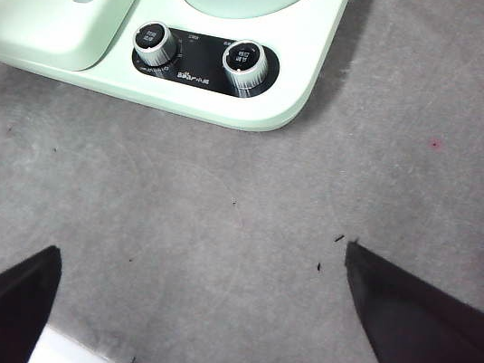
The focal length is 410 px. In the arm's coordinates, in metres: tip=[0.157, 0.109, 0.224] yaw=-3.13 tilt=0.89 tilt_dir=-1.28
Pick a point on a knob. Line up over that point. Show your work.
Knob: at (155, 42)
Where the gripper would land: (291, 324)
Error right in the picture: about -0.083 m
Error up in the picture: about 0.211 m
Picture right, in the arm's axes = (cos(yaw), sin(yaw)) = (cos(-3.13), sin(-3.13)) = (-1.000, -0.012)
Picture up, in the arm's axes = (-sin(yaw), cos(yaw)) = (0.012, -1.000)
Move = error right * picture right + error up * picture up = -0.083 * (-1.000, -0.012) + 0.211 * (0.012, -1.000) = (0.086, -0.210) m
Goal = tip + move = (0.157, 0.109) + (0.086, -0.210) = (0.243, -0.101) m
Distance to move = sqrt(0.086^2 + (-0.210)^2) = 0.227 m
Lined up to begin with (within 0.02 m)? 0.227 >= 0.02, so no
